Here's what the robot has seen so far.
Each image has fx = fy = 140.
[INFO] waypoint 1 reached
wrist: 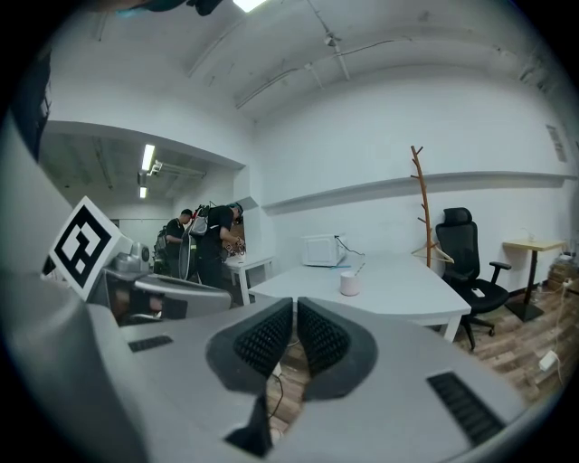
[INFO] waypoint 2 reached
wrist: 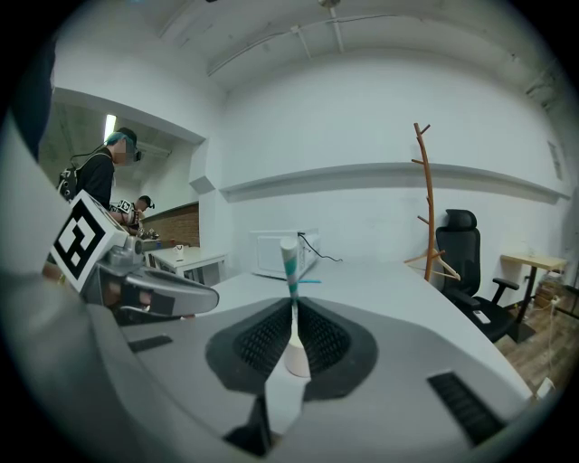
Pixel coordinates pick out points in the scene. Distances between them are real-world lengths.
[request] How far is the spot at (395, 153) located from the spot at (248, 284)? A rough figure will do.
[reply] 1.3 m
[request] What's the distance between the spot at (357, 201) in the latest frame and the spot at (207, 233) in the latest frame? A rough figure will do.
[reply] 1.7 m
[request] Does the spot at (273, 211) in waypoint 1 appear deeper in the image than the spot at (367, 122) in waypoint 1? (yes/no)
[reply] yes
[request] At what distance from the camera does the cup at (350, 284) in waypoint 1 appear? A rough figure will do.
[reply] 0.5 m
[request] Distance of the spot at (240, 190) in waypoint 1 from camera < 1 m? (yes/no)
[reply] no
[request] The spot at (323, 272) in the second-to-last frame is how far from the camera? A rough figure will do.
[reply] 0.9 m
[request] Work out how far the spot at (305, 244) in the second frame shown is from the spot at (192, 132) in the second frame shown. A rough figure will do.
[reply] 1.9 m
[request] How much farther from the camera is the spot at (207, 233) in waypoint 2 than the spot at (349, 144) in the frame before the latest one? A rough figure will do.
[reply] 0.2 m
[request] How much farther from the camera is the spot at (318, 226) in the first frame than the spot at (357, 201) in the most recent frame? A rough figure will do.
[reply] 0.6 m
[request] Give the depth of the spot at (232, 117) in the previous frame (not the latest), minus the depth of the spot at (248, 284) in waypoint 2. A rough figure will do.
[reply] 1.1 m
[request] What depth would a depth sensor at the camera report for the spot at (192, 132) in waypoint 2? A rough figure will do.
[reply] 1.2 m
